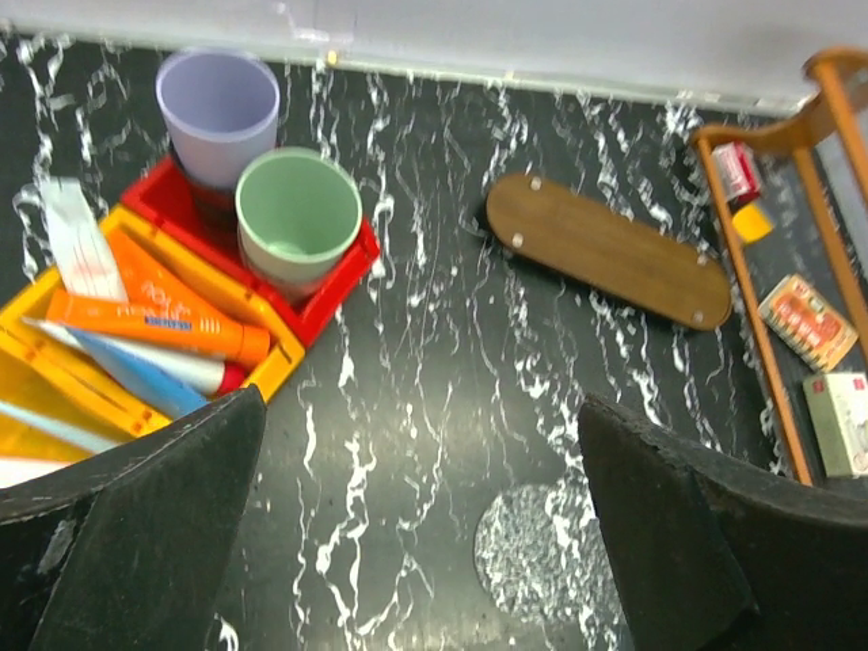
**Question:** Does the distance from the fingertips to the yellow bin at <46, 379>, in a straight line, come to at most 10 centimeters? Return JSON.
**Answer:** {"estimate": false}

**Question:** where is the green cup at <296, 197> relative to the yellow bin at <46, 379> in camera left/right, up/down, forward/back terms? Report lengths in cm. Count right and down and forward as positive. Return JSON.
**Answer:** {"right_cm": 15.7, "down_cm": -13.8, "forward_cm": 6.1}

